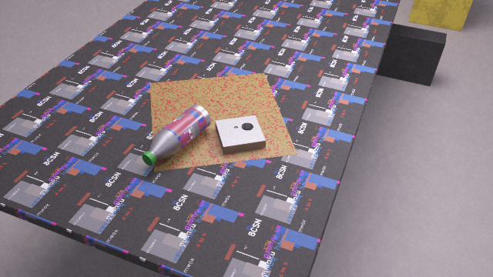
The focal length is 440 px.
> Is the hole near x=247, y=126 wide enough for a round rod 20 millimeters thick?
yes
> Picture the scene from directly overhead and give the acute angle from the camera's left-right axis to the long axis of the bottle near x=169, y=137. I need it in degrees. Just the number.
56
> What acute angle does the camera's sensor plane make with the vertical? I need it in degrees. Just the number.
42
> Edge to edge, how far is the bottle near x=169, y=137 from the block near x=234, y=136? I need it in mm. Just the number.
13
